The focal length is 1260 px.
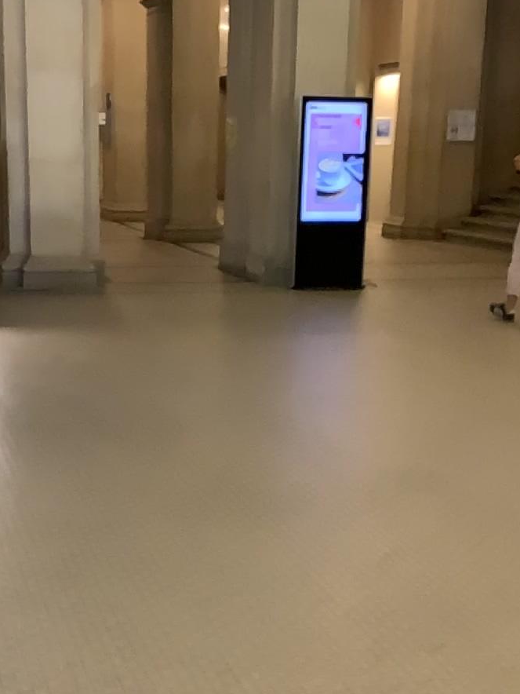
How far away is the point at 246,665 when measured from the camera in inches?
137

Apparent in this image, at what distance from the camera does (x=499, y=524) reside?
4821mm

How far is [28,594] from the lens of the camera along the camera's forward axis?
3964 mm

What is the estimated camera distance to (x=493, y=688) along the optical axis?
3360 millimetres
